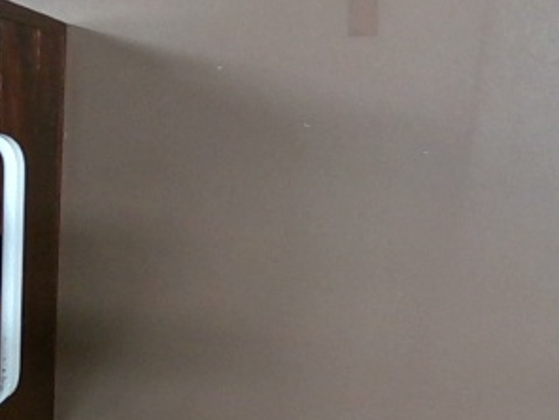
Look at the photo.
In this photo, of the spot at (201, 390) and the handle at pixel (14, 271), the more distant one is the spot at (201, 390).
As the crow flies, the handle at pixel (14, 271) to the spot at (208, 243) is 18.1 cm.
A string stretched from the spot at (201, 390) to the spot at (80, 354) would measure 10.6 cm.
